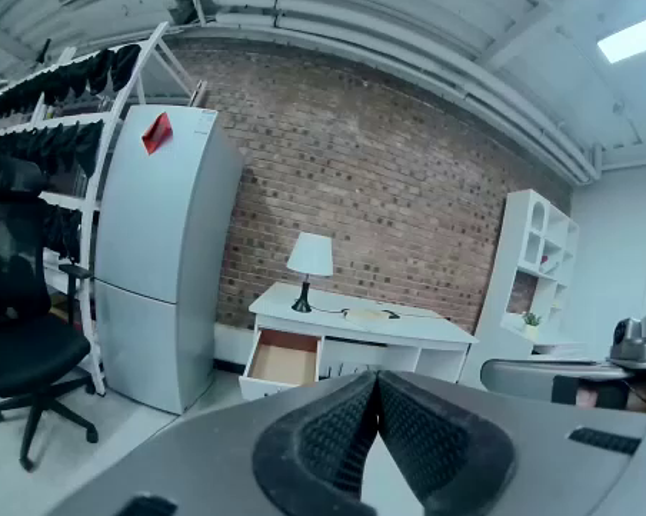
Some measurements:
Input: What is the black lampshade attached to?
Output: The lampshade is actually white, and it sits on a dark lamp base.
Input: Please tell me the depth of the point at (260,92) as seen from the camera. Round it. Answer in a sentence.
Output: From the lens, the point at (260,92) is about 1.4 meters away.
Input: what depth is the point at (432,93) at
Round it. Answer in a sentence.
Output: Relative to the camera, the point at (432,93) sits at a depth of 1.4 meters.
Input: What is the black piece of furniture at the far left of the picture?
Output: It is an office chair with wheels.
Input: How far does the open drawer at (285,358) lie from the point of view of this shot? Round it. Answer in a sentence.
Output: The distance between the camera and the open drawer at (285,358) comes out to 1.0 meters.
Input: I need the actual distance from the open drawer at (285,358) to the point at (340,186), not the on-screen one. Round it. Answer in a sentence.
Output: The open drawer at (285,358) and the point at (340,186) are 1.1 meters apart.
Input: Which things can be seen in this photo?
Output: There is a fridge, an office chair, a table lamp, a white desk with a drawer, a white shelf unit, a small potted plant, a brick wall, and a gripper in the foreground.
